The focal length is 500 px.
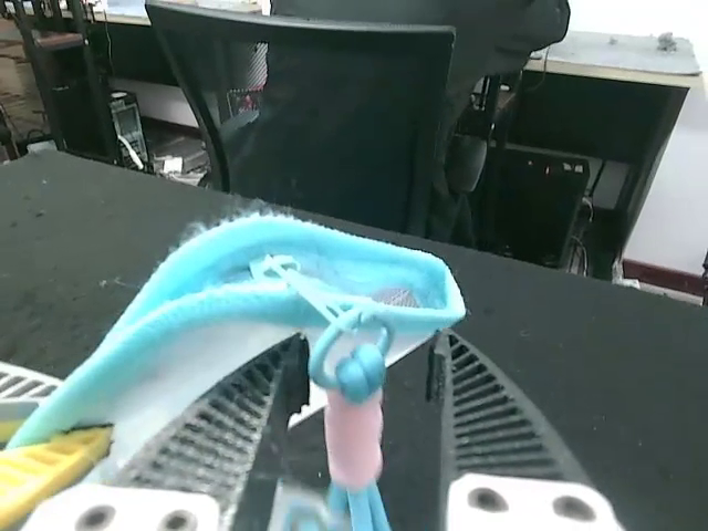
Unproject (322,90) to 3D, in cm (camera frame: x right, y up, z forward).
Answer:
(-3.3, 23.1, 67.3)

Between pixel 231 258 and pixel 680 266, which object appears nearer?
pixel 231 258

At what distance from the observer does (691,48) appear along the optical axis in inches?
48.77

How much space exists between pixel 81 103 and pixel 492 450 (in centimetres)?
202.0

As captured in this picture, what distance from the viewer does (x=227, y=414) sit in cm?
9.6

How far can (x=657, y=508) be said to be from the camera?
26.4 cm

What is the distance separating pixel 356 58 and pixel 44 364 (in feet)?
1.608

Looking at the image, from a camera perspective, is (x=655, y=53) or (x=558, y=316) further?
(x=655, y=53)

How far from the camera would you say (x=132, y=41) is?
1892 millimetres

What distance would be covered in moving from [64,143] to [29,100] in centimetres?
25.9

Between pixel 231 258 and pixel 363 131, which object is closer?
pixel 231 258

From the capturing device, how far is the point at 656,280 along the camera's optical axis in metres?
1.542

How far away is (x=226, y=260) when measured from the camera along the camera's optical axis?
0.129 m

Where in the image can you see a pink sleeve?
[354, 437]

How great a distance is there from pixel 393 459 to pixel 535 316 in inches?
6.50

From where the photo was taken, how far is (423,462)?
28.6 cm

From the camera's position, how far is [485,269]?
42.7cm

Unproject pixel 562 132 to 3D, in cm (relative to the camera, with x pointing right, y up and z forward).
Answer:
(57.9, 35.0, 135.5)
